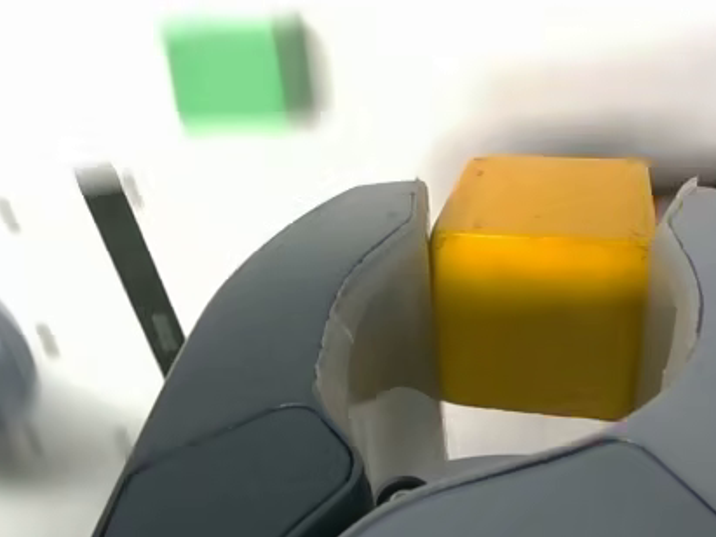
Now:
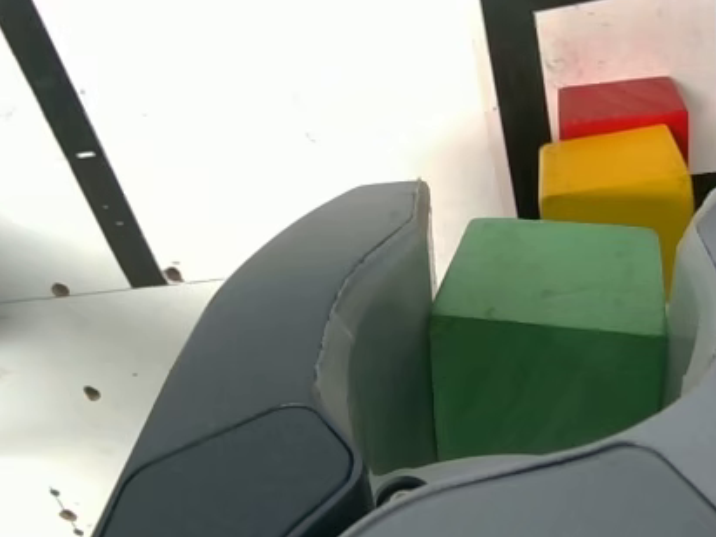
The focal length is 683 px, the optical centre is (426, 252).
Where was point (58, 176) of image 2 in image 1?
[132, 343]
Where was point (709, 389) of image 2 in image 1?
on the gripper
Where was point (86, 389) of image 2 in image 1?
hidden
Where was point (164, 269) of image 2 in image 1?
hidden
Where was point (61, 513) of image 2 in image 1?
out of view
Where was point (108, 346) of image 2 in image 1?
hidden
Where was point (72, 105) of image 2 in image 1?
[153, 285]
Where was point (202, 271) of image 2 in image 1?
hidden
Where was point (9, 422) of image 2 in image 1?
out of view
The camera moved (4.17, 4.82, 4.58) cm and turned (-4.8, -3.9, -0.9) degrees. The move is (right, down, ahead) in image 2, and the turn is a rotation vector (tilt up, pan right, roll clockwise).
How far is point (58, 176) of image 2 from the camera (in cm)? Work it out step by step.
Same point in image 1: (132, 343)
Lens distortion: small
With the camera's turn undone = (132, 343) rotated by (4.8, 3.9, 0.9) degrees = (187, 280)
Disparity in x = 187 - 58 = 129 px
Pixels from centre = 187 - 426 = -239 px
Depth = (focal length × move right - pixels from centre × move ahead) / disparity = (683 × 4.17 - (-239) × 4.58) / 129 = (2848.11 - (-1094.62)) / 129 = 3942.73 / 129 = 30.6 cm
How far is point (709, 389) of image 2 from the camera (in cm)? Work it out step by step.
Same point in image 1: it moves with the camera, so can't triangulate
Depth ≈ 6.8 cm
